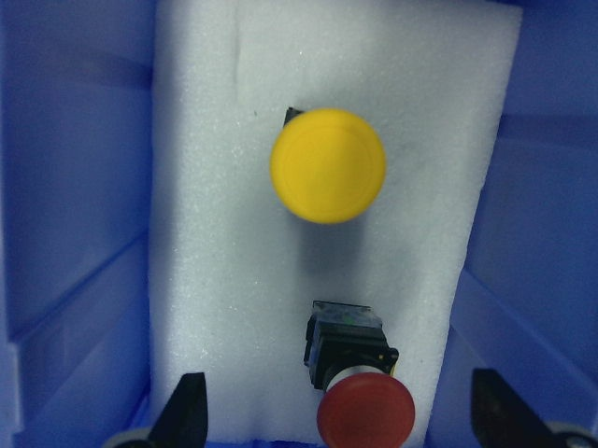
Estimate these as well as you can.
(1) Picture a shutter sliding up over the image from the bottom. Which gets covered first: the yellow button at (327, 161) or the red button at (368, 410)?
(a) the yellow button (b) the red button
Solution: b
(2) If fog creeps into the image from the top edge, which of the yellow button at (327, 161) or the red button at (368, 410) is swallowed first?
(a) the yellow button (b) the red button
Solution: a
